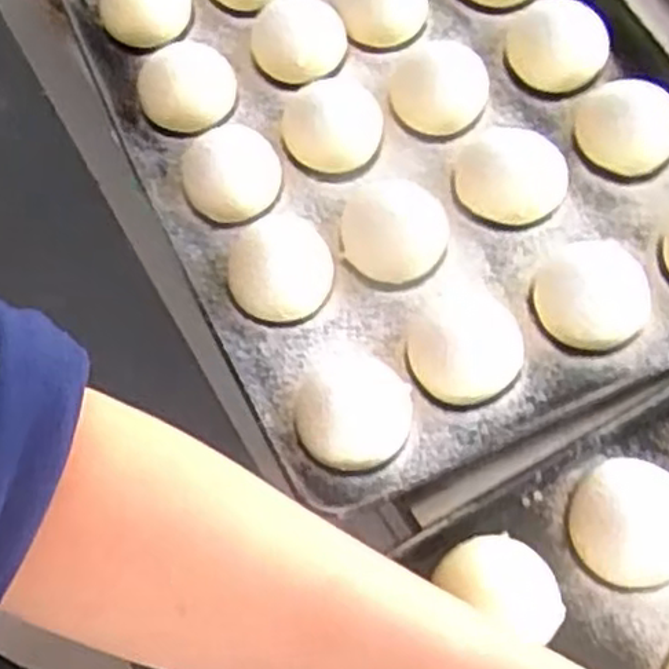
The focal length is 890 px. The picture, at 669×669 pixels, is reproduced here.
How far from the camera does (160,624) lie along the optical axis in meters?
0.32

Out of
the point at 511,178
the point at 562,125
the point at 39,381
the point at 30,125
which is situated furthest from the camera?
the point at 30,125

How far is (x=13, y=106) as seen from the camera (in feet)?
5.78

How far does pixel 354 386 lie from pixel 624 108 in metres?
0.29

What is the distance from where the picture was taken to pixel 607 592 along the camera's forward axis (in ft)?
1.81

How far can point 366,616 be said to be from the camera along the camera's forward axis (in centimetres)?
31.5

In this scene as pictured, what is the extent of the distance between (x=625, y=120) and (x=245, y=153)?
0.28m

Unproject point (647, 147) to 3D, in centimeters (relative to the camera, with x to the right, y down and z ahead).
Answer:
(23.2, -13.8, 67.3)

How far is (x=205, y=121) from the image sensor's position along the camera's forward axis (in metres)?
0.69

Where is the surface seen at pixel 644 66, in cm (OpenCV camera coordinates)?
(23.9, -20.7, 70.1)

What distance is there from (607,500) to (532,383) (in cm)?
10.4

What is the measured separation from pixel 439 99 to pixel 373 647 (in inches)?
17.86

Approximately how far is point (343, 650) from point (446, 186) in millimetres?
433

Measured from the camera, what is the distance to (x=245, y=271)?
608 mm

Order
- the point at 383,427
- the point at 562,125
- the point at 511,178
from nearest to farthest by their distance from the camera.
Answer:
the point at 383,427
the point at 511,178
the point at 562,125

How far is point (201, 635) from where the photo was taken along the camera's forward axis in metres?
0.32

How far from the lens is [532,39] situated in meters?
0.70

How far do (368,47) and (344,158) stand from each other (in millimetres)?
122

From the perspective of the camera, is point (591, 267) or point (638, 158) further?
point (638, 158)

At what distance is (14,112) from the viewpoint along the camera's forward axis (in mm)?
1762

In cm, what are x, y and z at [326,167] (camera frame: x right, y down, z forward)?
(-0.6, -12.6, 67.2)

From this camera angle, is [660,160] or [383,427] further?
[660,160]
